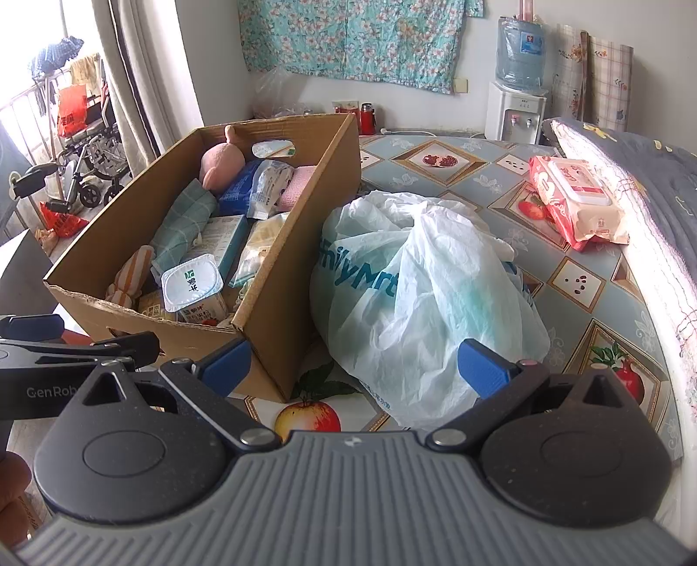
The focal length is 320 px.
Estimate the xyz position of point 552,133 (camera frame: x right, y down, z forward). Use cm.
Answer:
(44.5, -29.8, 59.2)

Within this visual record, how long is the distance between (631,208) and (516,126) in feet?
4.597

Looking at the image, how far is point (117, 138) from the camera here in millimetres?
1387

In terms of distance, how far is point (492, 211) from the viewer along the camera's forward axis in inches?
18.01

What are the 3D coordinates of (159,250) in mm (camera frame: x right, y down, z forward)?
(-252, -19, 371)

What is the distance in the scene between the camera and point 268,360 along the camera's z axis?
23.1 cm

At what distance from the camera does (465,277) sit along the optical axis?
0.218 meters

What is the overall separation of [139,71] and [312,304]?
1.599 m

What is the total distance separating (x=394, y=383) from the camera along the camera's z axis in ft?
0.717

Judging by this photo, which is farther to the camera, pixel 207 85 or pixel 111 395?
pixel 207 85

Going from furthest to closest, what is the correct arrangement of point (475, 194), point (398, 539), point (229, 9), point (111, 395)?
point (229, 9)
point (475, 194)
point (111, 395)
point (398, 539)

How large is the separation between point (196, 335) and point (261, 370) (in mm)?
55

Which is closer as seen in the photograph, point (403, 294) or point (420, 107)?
point (403, 294)

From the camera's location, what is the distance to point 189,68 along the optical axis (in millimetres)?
1190

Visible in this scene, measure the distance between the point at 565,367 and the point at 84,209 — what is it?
8.131 feet

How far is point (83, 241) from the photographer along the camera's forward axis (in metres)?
0.302

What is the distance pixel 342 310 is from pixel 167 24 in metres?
1.617

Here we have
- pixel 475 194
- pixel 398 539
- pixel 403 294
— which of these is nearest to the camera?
pixel 398 539

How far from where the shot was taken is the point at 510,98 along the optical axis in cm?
137.1

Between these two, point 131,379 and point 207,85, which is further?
point 207,85

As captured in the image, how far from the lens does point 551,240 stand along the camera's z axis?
0.399 meters

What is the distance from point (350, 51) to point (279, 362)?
1.831 metres

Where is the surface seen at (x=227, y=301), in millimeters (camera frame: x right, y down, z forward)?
(-136, 39, 335)
